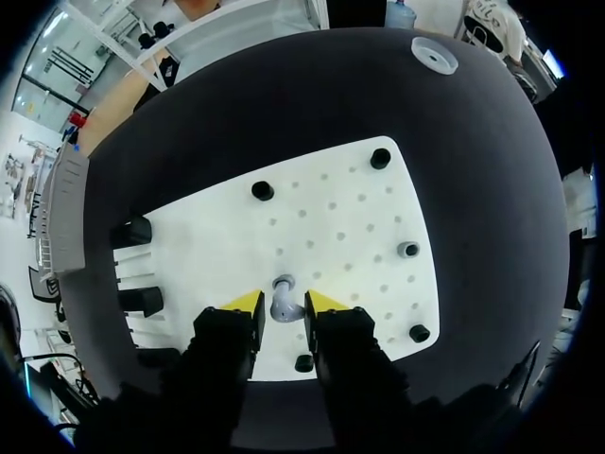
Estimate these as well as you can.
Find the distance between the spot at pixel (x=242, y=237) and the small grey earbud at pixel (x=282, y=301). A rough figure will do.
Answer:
6cm
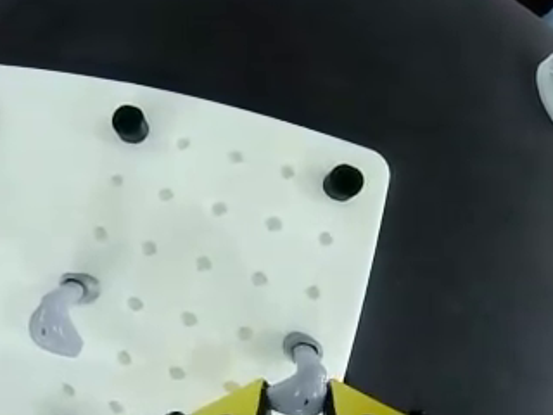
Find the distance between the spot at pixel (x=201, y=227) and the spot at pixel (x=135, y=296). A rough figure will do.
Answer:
3cm
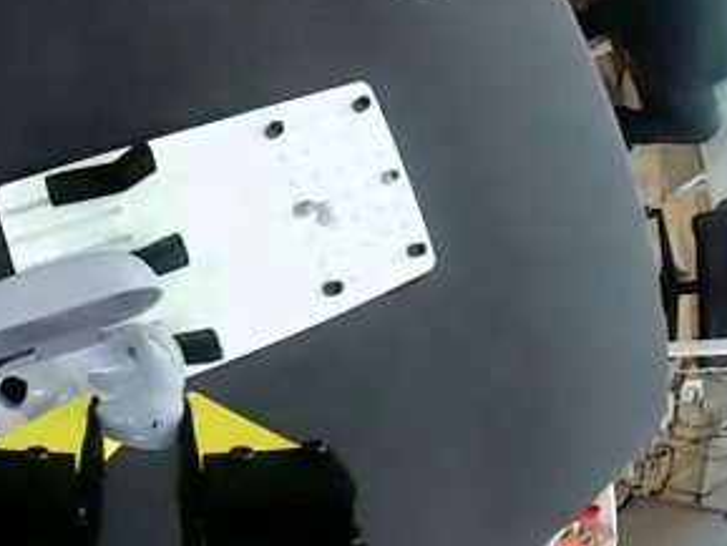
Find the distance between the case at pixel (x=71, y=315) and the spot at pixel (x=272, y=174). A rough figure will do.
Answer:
28cm
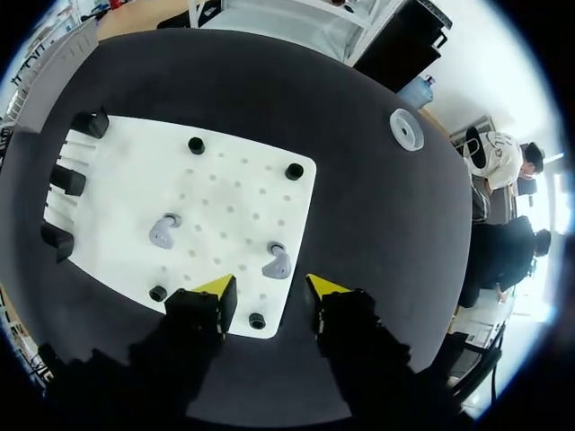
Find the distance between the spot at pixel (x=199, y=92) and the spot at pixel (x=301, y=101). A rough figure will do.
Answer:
11cm
